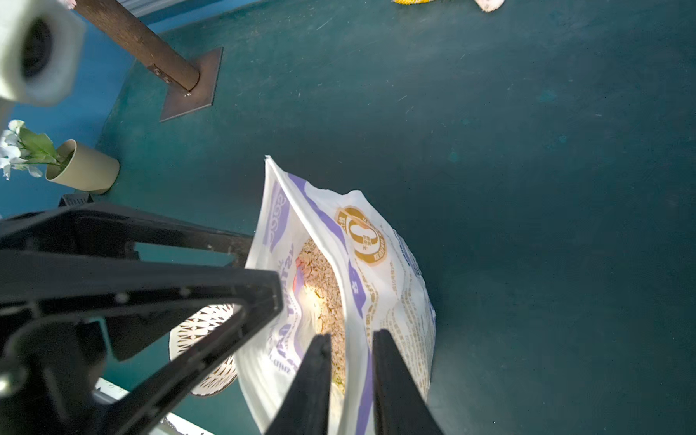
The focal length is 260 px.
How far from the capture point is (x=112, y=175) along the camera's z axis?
52.9cm

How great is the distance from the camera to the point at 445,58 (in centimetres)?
35.8

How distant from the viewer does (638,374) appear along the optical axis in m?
0.220

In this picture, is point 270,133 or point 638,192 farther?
point 270,133

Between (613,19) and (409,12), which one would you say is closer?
(613,19)

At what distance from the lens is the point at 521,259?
26.6cm

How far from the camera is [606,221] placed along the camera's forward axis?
0.828ft

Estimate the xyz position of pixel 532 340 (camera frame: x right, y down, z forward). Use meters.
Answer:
(0.168, 0.105, 0.247)

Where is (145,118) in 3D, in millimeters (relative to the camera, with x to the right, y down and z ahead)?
(-454, -207, 566)

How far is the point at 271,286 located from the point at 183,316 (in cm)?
4.7

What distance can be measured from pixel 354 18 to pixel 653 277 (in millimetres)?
494

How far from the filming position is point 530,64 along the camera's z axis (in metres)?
0.317

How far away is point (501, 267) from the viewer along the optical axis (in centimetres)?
27.0

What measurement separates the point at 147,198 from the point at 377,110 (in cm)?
45.2

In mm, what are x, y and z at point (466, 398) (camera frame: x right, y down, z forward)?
(109, 155, 251)

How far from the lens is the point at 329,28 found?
453mm

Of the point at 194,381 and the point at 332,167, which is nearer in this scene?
the point at 194,381

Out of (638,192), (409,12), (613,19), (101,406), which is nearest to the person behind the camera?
(101,406)

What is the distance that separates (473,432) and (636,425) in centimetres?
11.8

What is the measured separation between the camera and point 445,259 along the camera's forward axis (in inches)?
11.36

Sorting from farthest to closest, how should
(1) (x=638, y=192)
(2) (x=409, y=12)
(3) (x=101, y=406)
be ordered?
1. (2) (x=409, y=12)
2. (1) (x=638, y=192)
3. (3) (x=101, y=406)

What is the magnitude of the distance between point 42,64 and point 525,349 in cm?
34.7

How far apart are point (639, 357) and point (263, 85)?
570 mm
